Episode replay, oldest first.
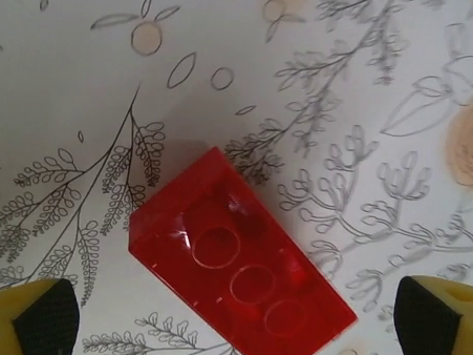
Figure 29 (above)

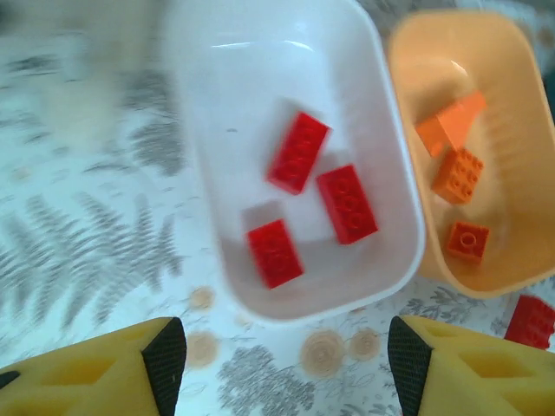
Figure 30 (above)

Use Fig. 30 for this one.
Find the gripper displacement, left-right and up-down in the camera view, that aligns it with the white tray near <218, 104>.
0.056 m to the left and 0.026 m up to line up with the white tray near <218, 104>.

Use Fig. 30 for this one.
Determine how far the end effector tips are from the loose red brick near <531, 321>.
0.364 m, roughly.

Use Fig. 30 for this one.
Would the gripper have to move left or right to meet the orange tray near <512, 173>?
Easy: right.

